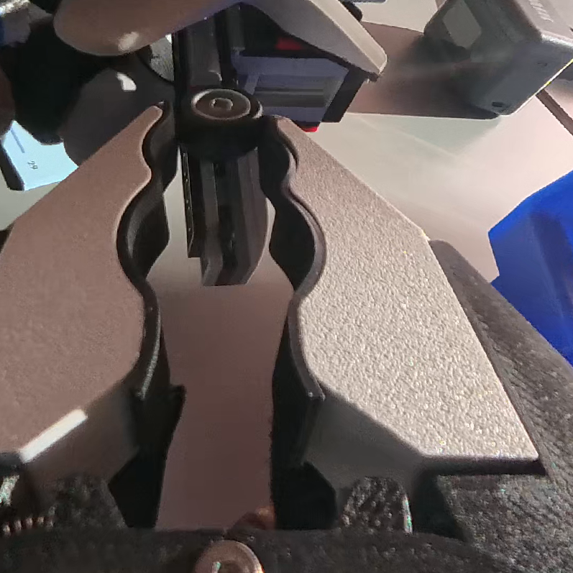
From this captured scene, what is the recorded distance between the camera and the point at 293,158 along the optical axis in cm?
11.7

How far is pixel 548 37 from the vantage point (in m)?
0.306

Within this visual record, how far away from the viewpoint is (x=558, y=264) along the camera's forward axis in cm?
22.4

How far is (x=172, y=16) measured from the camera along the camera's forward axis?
12.4 cm

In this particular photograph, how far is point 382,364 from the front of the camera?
0.262 ft

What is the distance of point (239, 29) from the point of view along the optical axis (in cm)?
14.4

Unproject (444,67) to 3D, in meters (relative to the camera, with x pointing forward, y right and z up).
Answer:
(0.360, 0.098, 0.144)

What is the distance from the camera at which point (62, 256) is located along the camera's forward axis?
8.8cm

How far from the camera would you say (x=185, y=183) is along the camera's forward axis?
0.135m

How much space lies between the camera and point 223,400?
192mm
